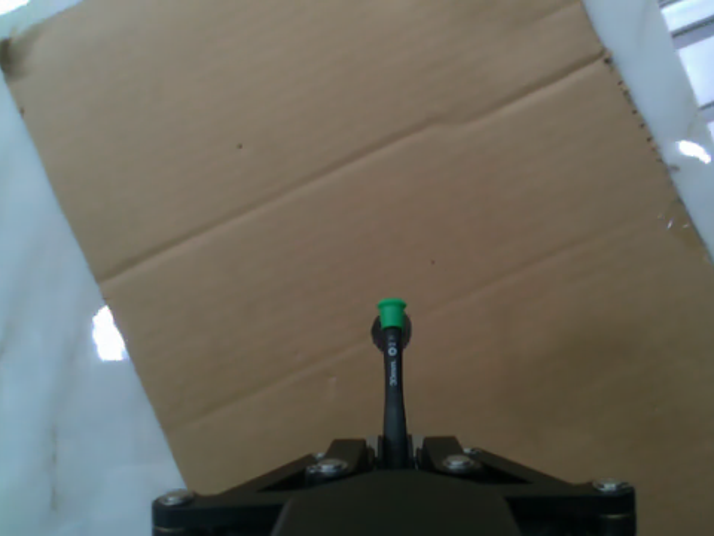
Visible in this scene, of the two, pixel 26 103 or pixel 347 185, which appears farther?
pixel 26 103

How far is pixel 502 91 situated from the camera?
33.5 centimetres

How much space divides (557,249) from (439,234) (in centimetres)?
6.0

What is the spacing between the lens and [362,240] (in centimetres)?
35.0

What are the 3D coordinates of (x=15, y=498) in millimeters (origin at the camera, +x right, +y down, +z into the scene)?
(-190, 128, 393)

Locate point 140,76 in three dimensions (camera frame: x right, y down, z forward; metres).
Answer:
(-0.115, -0.102, 0.369)

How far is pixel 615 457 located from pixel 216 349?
212 mm

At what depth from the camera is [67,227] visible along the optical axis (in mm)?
383

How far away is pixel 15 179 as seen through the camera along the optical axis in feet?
1.28

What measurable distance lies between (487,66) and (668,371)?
6.97 inches

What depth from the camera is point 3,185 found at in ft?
1.28

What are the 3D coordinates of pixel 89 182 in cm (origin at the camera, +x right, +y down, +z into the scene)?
(-14.4, -4.6, 37.6)

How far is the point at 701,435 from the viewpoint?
320mm

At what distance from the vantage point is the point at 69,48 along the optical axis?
1.233 feet

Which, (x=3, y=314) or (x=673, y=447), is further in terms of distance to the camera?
(x=3, y=314)

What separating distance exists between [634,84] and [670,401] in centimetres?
15.9

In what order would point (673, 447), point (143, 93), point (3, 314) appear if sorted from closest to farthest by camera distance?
1. point (673, 447)
2. point (143, 93)
3. point (3, 314)

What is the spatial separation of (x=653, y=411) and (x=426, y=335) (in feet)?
0.39

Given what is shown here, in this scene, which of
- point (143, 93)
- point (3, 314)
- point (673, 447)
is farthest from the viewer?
point (3, 314)

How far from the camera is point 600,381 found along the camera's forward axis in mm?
328

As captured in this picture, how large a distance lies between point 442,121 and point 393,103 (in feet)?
0.09

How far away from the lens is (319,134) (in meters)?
0.35

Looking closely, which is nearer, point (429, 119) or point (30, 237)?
point (429, 119)
